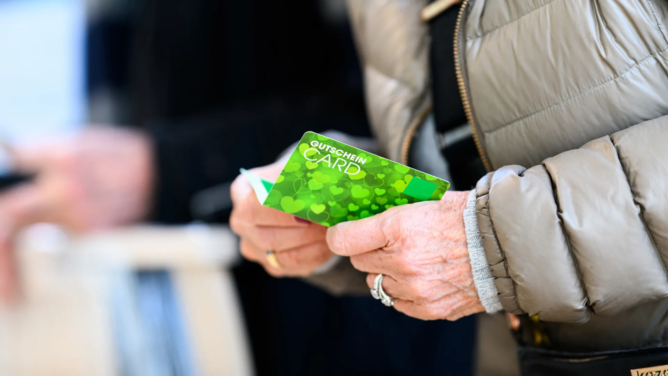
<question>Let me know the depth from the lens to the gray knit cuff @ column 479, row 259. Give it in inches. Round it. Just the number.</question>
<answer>13</answer>
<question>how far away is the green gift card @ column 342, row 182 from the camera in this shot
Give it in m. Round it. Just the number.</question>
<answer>0.33</answer>
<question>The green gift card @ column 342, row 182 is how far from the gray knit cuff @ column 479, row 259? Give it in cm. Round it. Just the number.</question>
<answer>9</answer>
